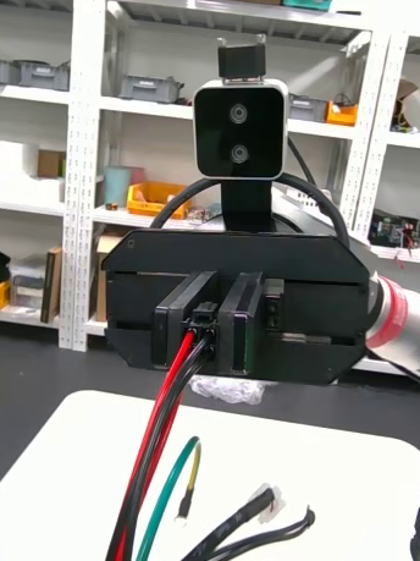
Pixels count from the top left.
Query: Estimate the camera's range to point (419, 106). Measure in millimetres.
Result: Point (419, 106) sits about 2650 millimetres away.
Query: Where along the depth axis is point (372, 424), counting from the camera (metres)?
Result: Roughly 2.278 metres.
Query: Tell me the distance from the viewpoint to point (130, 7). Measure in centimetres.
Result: About 239.0 centimetres from the camera.
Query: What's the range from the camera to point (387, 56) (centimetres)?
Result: I'd say 225.7 centimetres.
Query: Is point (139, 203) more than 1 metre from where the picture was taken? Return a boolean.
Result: true
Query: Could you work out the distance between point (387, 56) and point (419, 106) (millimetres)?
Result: Somewhere around 519 millimetres.
